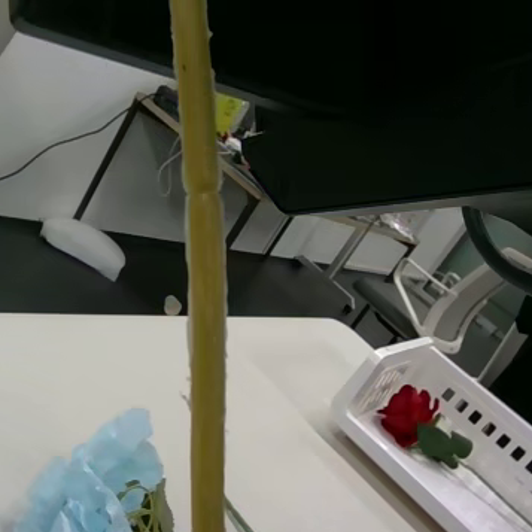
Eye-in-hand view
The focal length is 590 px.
Operator: Determine the physical width of the red bloom at (404, 416). [centimeters]
Robot: ~5.1 cm
Operator: Before I go further, how long is the red bloom at (404, 416) (centimeters)?
Robot: ~8.1 cm
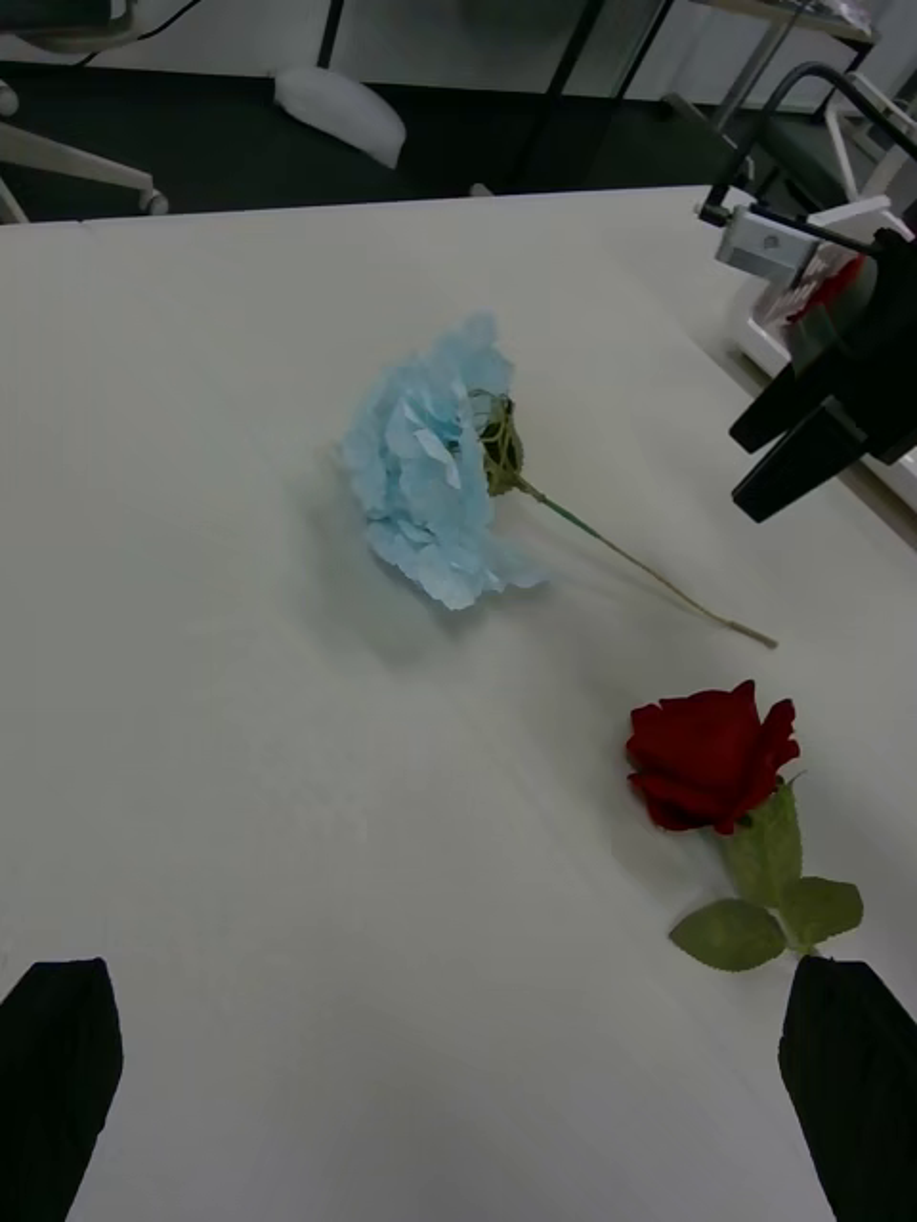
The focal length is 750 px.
Operator: Determine the physical width of the red flower at (696, 760). [centimeters]
Robot: ~8.5 cm
